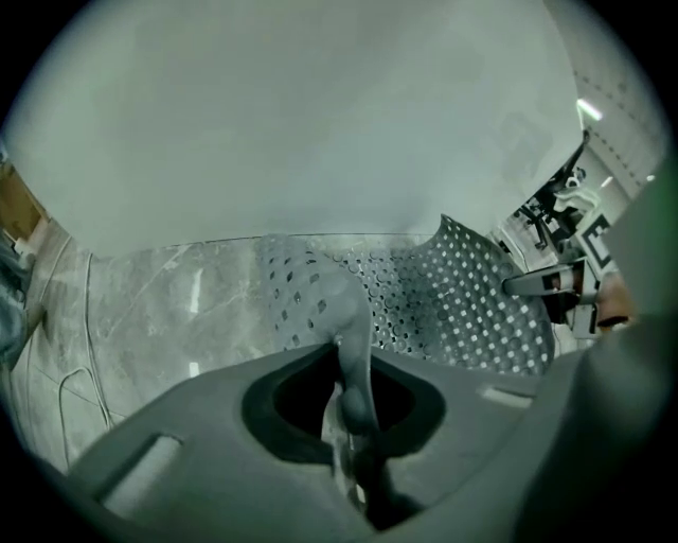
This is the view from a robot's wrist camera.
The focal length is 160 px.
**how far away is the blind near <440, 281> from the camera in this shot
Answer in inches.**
I can't tell, because I don't see any blind.

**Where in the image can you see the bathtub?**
<318, 128>

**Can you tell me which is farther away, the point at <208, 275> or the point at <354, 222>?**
Farther: the point at <354, 222>

